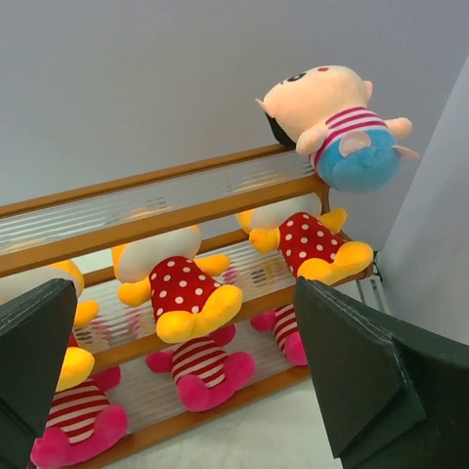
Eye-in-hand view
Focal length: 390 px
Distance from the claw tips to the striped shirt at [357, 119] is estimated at 32.5 cm.
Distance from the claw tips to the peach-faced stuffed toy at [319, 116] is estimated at 32.5 cm.
